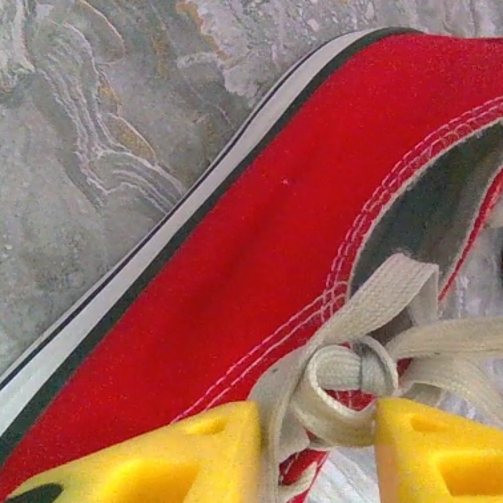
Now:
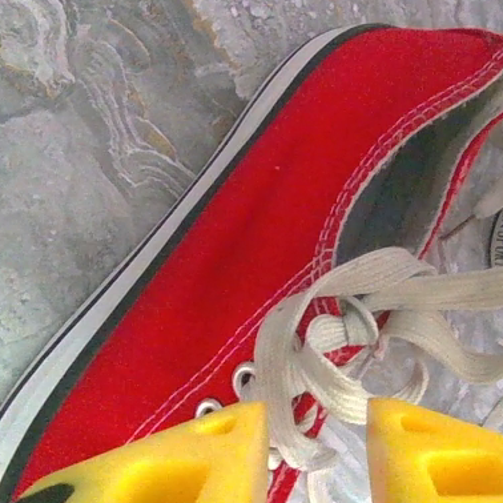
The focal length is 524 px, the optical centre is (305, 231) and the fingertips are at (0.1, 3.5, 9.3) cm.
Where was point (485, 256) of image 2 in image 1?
[497, 268]
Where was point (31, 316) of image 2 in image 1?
out of view
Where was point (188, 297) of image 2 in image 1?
[177, 324]
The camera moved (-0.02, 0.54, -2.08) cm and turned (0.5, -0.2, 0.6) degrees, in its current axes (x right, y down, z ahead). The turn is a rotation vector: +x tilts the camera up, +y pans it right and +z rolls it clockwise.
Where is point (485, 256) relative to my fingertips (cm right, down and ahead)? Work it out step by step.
Same point in image 1: (497, 268)
Lens distortion: small
Corrected for the turn = (497, 268) rotated by (-0.5, 0.2, -0.6) degrees = (500, 271)
Disparity in x = 500 - 485 = 15 px
Pixels from centre = 500 - 305 = 195 px
Depth = (focal length * move right - pixels from centre * move ahead) / disparity = (524 * (-0.02) - 195 * (-2.08)) / 15 = (-10.48 - (-405.6)) / 15 = 395.12 / 15 = 26.3 cm
Right of the camera = (x - centre x) * depth / focal length = (485 - 305) * 26.3 / 524 = 9.0 cm
Down from the camera = (y - centre y) * depth / focal length = (256 - 231) * 26.3 / 524 = 1.3 cm
Offset = (right, down, depth) - fingertips = (9.0, 1.3, 26.3) - (0.1, 3.5, 9.3) = (8.9, -2.2, 17.0) cm
Between the fingers? no
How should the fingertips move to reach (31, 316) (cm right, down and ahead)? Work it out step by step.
Same point in image 1: out of view, so can't triangulate
Depth by eye: about 14.7 cm
Right of the camera = (x - centre x) * depth / focal length = (31 - 305) * 14.7 / 524 = -7.7 cm
Down from the camera = (y - centre y) * depth / focal length = (316 - 231) * 14.7 / 524 = 2.4 cm
Offset = (right, down, depth) - fingertips = (-7.7, 2.4, 14.7) - (0.1, 3.5, 9.3) = (-7.8, -1.1, 5.4) cm
Between the fingers? no
